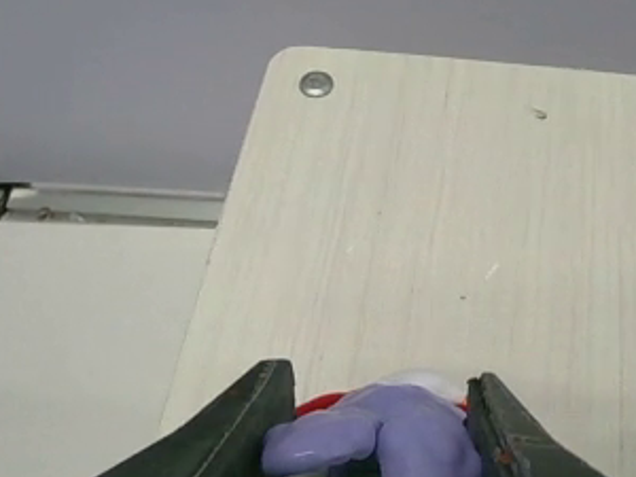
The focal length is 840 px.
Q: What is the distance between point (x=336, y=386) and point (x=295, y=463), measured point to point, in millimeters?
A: Close to 114 millimeters.
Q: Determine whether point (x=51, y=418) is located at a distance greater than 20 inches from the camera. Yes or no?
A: Yes
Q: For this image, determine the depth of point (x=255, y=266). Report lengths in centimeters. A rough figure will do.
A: About 26 centimeters from the camera.
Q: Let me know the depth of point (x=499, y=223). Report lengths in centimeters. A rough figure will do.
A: Somewhere near 26 centimeters.
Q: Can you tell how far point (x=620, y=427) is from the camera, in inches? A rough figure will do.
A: About 9 inches.
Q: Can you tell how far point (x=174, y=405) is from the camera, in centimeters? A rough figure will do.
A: 23 centimeters.
